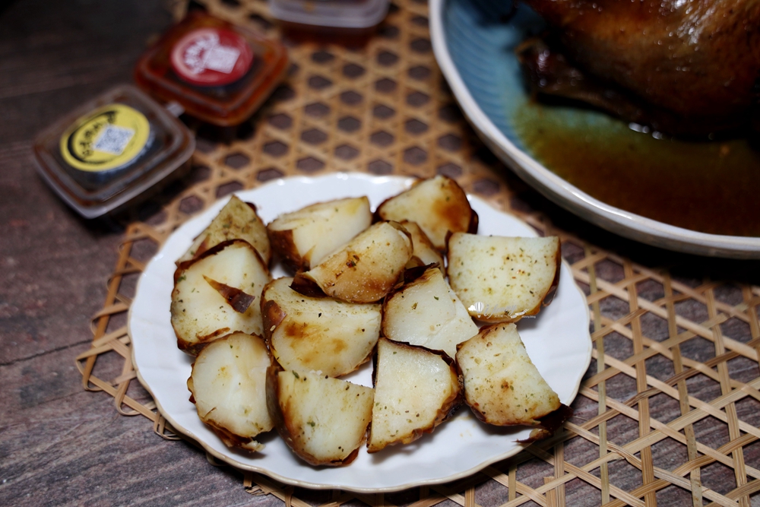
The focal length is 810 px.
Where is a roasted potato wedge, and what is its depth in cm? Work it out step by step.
Pixel: (233, 389)
Edge pixels: (227, 336), (239, 447)
Size in pixels = √((239 − 227)² + (447 − 336)²) = 112 px
Physical size ≈ 4.6 cm
Distance = focal length × physical size / size in pixels = 810 × 4.6 / 112 = 33.3 cm
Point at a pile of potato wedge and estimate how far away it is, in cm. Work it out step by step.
Pixel: (359, 318)
Edge pixels: (174, 327), (548, 303)
Size in pixels = √((548 − 174)² + (327 − 303)²) = 375 px
Physical size ≈ 16.3 cm
Distance = focal length × physical size / size in pixels = 810 × 16.3 / 375 = 35.2 cm
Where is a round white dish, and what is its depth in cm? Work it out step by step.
Pixel: (394, 462)
Edge pixels: (128, 329), (577, 382)
Size in pixels = √((577 − 128)² + (382 − 329)²) = 452 px
Physical size ≈ 20.3 cm
Distance = focal length × physical size / size in pixels = 810 × 20.3 / 452 = 36.4 cm
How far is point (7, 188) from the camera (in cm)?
46.4
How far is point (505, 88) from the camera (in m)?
0.488
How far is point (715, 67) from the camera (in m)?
0.417
